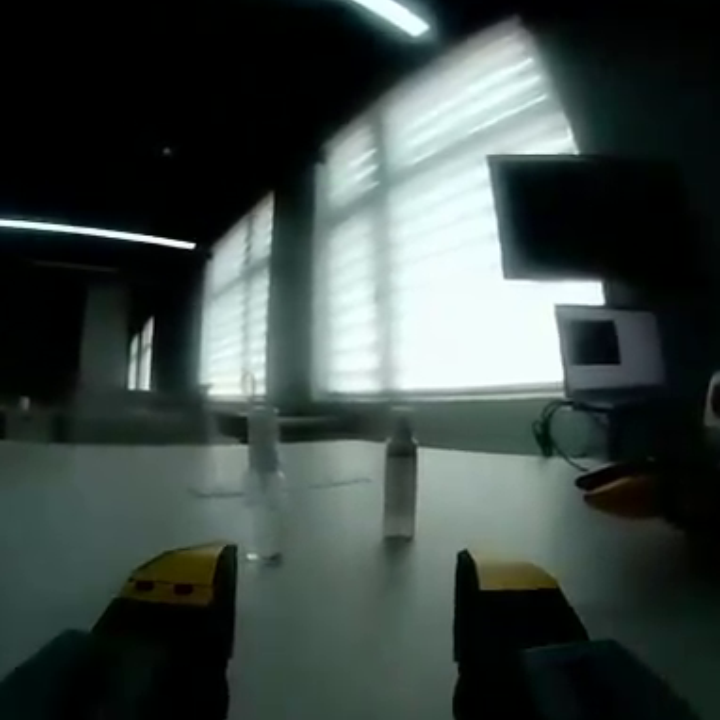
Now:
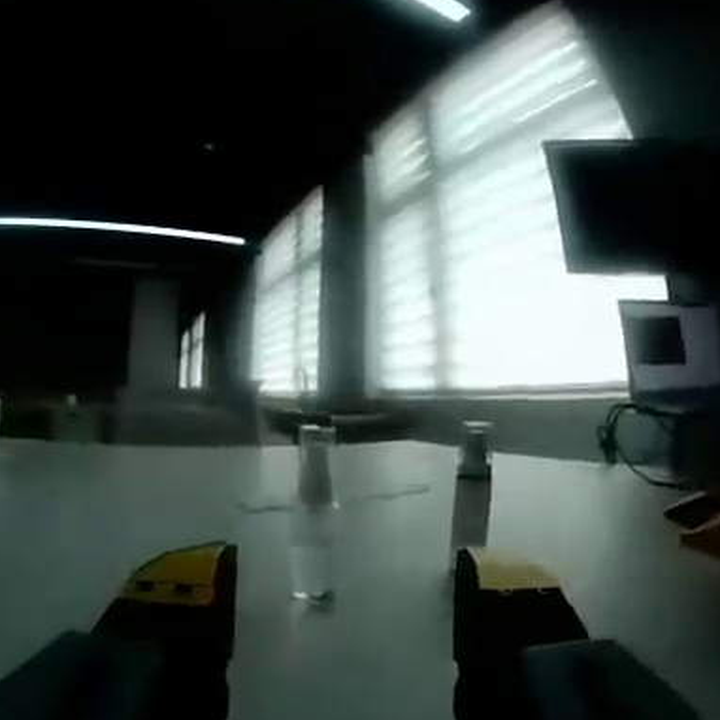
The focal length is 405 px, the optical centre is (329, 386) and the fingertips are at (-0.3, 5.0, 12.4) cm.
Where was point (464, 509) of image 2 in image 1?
[394, 485]
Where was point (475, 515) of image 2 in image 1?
[405, 490]
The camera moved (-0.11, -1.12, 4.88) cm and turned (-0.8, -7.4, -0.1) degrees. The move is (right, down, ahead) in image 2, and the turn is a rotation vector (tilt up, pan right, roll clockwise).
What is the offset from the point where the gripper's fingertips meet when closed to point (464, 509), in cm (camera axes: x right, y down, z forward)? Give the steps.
Match in image 1: (394, 485)
Lens distortion: too large to triangulate
Estimated depth ≈ 28.8 cm
Right of the camera ≈ 10.4 cm
Down from the camera ≈ 9.4 cm
From the fingertips = (right, down, depth) - fingertips = (10.4, 9.4, 28.8) - (-0.3, 5.0, 12.4) = (10.7, 4.4, 16.4) cm
Between the fingers? no
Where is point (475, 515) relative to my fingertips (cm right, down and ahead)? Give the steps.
Match in image 1: (405, 490)
Lens distortion: too large to triangulate
Estimated depth ≈ 28.4 cm
Right of the camera ≈ 11.2 cm
Down from the camera ≈ 9.9 cm
From the fingertips = (right, down, depth) - fingertips = (11.2, 9.9, 28.4) - (-0.3, 5.0, 12.4) = (11.5, 4.9, 16.0) cm
Between the fingers? no
